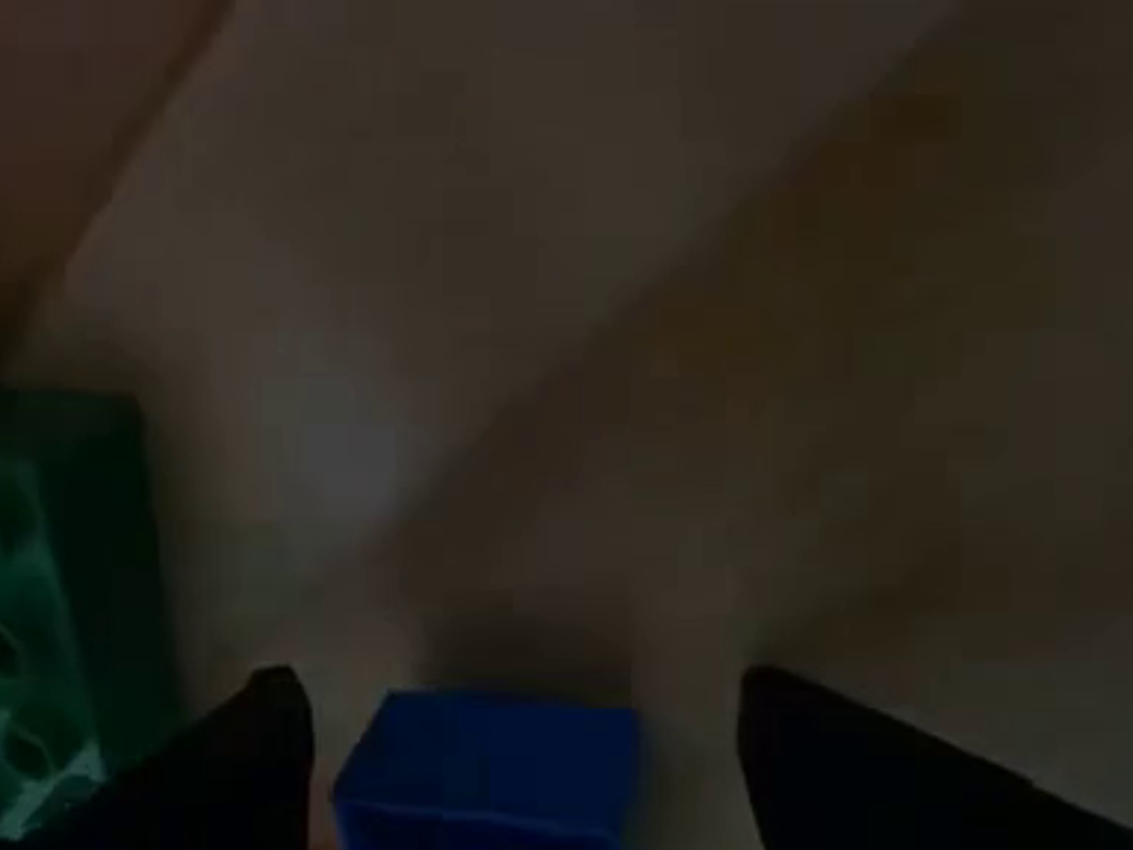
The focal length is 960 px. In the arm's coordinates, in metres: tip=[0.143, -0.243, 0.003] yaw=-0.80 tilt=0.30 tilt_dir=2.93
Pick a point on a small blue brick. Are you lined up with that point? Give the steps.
Small blue brick: at (485, 786)
Going straight down, the gripper lands at: (550, 659)
Gap right in the picture ≈ -0.005 m
Gap up in the picture ≈ -0.009 m
Picture right, in the arm's axes = (cos(yaw), sin(yaw)) = (cos(-0.80), sin(-0.80)) = (0.697, -0.717)
Picture up, in the arm's axes = (-sin(yaw), cos(yaw)) = (0.717, 0.697)
Move = gap right * picture right + gap up * picture up = -0.005 * (0.697, -0.717) + (-0.009) * (0.717, 0.697) = (-0.010, -0.003) m
Goal = tip + move = (0.143, -0.243) + (-0.010, -0.003) = (0.133, -0.246) m
Distance to move = sqrt((-0.010)^2 + (-0.003)^2) = 0.010 m
Lined up (within 0.02 m)? 0.010 < 0.02, so yes
